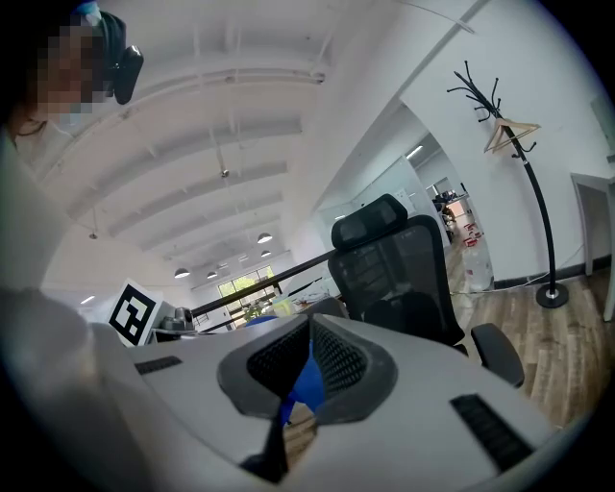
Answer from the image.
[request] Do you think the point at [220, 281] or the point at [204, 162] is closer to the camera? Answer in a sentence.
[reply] The point at [204, 162] is nearer.
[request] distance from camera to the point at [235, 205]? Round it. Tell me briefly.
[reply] Roughly 4.2 metres from the viewpoint.
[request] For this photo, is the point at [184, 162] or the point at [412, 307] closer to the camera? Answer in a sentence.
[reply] The nearer one is the point at [412, 307].
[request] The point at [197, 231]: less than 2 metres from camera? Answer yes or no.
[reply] no
